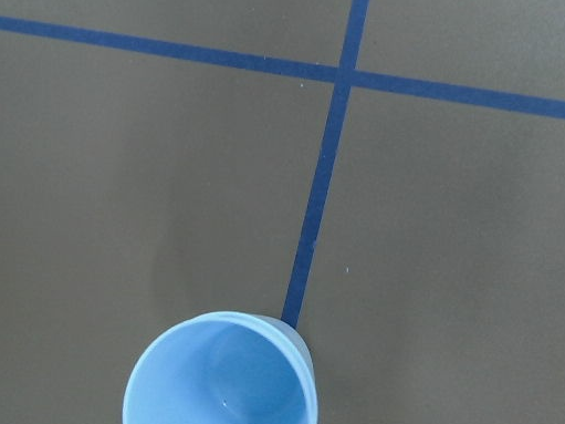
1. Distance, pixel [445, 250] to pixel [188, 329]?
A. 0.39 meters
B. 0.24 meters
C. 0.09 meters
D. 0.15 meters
D
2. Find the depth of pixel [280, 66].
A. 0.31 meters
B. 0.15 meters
A
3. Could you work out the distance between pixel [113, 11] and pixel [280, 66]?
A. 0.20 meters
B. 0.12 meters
B
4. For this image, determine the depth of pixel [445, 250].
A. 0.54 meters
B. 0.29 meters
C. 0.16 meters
B
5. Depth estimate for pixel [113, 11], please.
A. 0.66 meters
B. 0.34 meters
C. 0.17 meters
B
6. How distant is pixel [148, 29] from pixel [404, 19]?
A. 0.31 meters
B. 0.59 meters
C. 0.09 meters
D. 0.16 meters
D
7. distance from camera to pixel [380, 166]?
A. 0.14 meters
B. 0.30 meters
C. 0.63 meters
B
